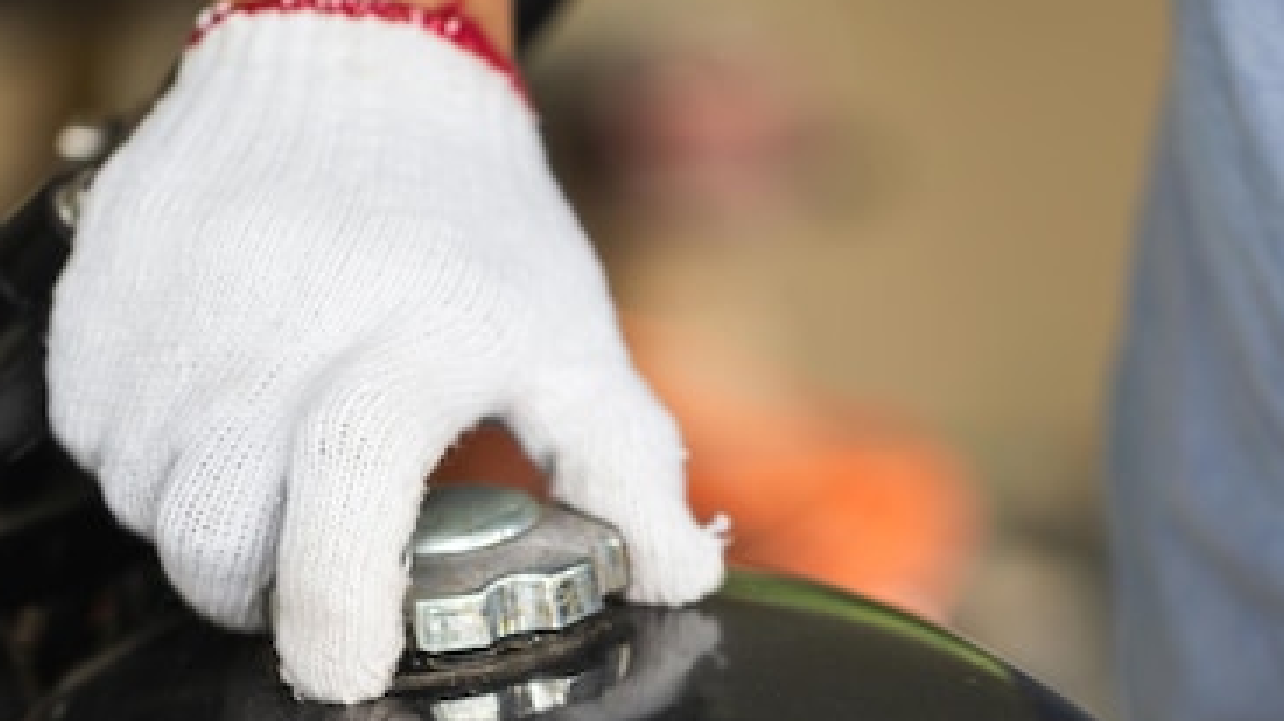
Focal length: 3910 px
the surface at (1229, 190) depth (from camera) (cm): 111.1
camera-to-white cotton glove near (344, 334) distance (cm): 91.5
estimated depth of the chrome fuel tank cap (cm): 87.2
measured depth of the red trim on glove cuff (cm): 98.3
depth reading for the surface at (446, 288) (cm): 92.5
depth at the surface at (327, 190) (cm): 93.9
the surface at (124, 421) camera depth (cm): 91.3
